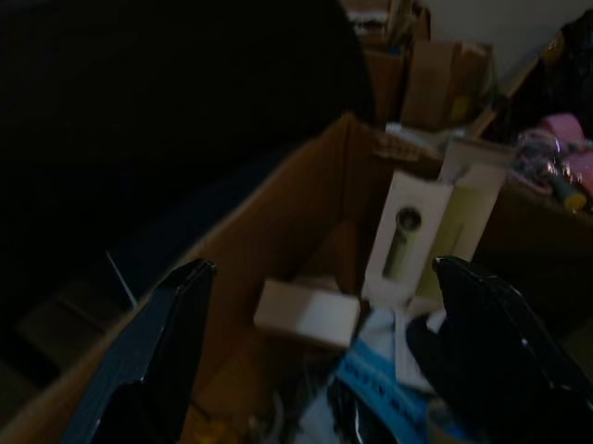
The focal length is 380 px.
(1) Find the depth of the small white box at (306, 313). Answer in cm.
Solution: I'd estimate 35.7 cm.
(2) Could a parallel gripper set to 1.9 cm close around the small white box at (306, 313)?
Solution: no
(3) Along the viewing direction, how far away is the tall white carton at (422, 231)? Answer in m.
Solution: Around 0.346 m.
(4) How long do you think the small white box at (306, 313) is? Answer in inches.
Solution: Somewhere around 3.7 in.
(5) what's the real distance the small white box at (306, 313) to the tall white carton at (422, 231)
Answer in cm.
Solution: I get 13.3 cm.
